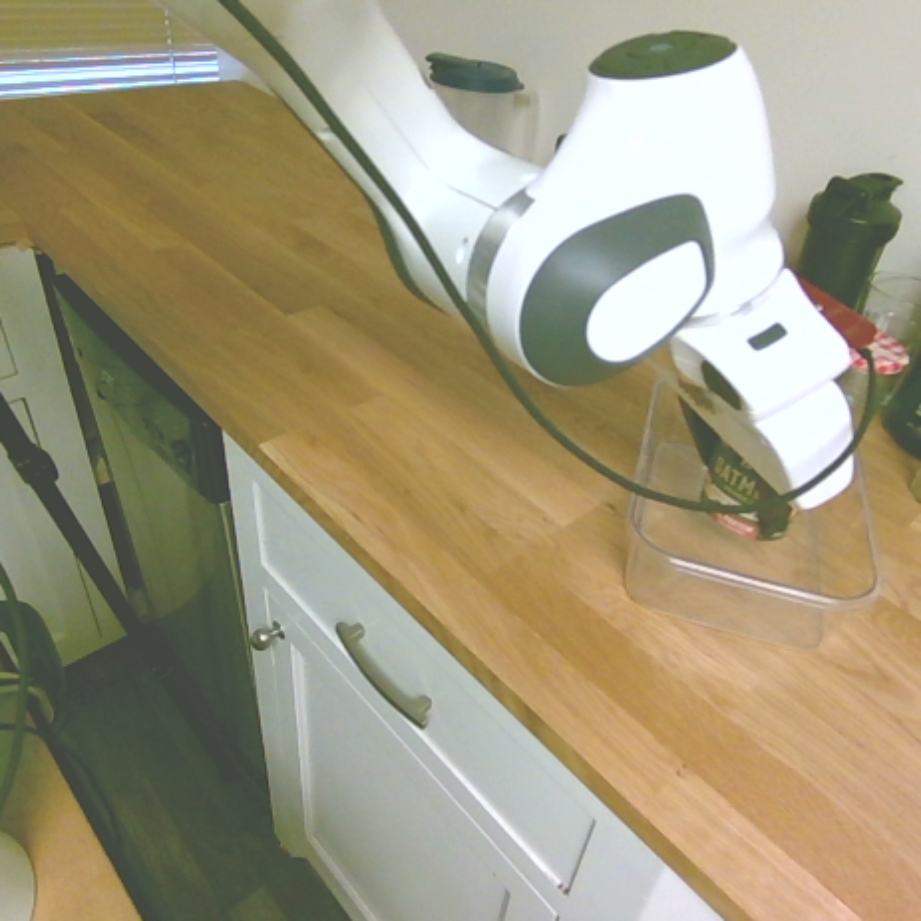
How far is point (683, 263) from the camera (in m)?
0.361
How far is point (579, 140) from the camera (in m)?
0.361
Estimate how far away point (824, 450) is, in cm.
42.7
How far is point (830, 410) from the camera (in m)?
0.420
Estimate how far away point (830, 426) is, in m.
0.421
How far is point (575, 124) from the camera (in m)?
0.368
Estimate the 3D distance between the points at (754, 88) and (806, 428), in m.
0.174
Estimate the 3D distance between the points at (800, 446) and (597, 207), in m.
0.177
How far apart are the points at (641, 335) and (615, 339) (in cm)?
1.5
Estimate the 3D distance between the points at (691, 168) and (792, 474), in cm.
17.9
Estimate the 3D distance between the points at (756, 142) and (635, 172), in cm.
6.6
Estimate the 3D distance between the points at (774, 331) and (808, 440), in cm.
6.2
